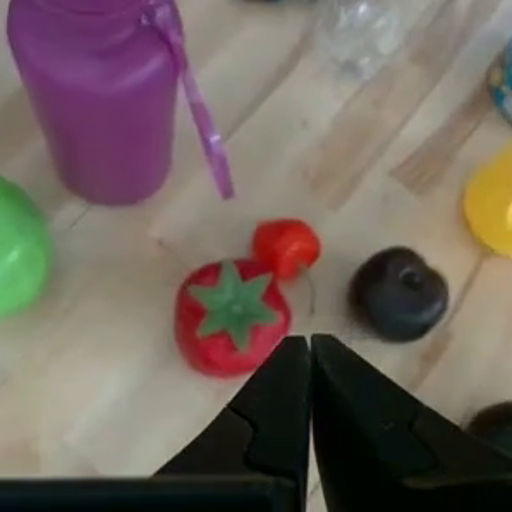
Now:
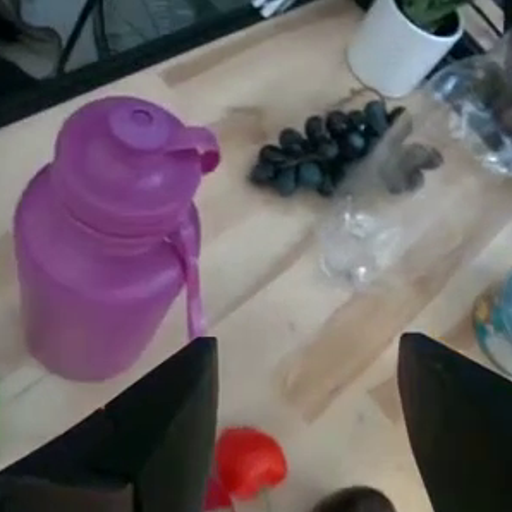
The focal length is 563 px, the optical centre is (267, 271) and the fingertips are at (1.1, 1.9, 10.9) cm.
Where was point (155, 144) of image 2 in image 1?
out of view
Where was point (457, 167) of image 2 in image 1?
out of view
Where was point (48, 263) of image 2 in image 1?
[50, 69]
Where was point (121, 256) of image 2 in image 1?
[110, 47]
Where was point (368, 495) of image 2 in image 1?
[397, 254]
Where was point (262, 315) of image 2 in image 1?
[273, 119]
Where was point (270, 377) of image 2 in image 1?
[292, 173]
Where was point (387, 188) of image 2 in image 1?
out of view
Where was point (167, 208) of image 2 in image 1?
out of view
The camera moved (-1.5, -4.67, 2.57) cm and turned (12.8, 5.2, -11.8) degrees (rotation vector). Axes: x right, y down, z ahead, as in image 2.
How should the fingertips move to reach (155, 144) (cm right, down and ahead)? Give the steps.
Match in image 1: out of view, so can't triangulate
Estimated depth ~ 17.4 cm
Right of the camera = (x - centre x) * depth / focal length = (155 - 267) * 17.4 / 563 = -3.5 cm
Down from the camera = (y - centre y) * depth / focal length = (144 - 271) * 17.4 / 563 = -3.9 cm
From the fingertips = (right, down, depth) - fingertips = (-3.5, -3.9, 17.4) - (1.1, 1.9, 10.9) = (-4.6, -5.8, 6.5) cm
Is that point where the fingertips would close? no
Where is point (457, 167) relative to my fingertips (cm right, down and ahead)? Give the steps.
Match in image 1: out of view, so can't triangulate
Estimated depth ~ 29.0 cm
Right of the camera = (x - centre x) * depth / focal length = (457 - 267) * 29.0 / 563 = 9.8 cm
Down from the camera = (y - centre y) * depth / focal length = (167 - 271) * 29.0 / 563 = -5.4 cm
From the fingertips = (right, down, depth) - fingertips = (9.8, -5.4, 29.0) - (1.1, 1.9, 10.9) = (8.7, -7.3, 18.1) cm
Is that point where the fingertips would close? no
